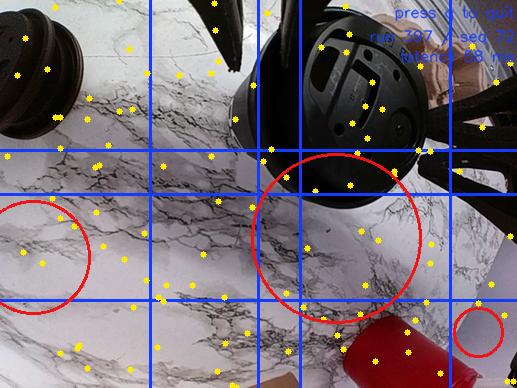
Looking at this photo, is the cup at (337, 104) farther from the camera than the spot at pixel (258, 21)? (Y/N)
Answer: N.
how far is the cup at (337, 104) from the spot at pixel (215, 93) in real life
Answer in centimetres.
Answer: 12.4
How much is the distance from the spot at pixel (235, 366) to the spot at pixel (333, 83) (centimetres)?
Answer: 27.1
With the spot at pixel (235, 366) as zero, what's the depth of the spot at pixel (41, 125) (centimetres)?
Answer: -10.4
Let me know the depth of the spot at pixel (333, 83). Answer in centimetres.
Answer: 9.2
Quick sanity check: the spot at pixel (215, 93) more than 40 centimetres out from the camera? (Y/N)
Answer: N.
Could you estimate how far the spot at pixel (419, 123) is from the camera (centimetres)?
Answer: 11.1
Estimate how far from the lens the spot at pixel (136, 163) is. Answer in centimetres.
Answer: 18.3
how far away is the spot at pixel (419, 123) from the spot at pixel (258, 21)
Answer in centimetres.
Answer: 15.1
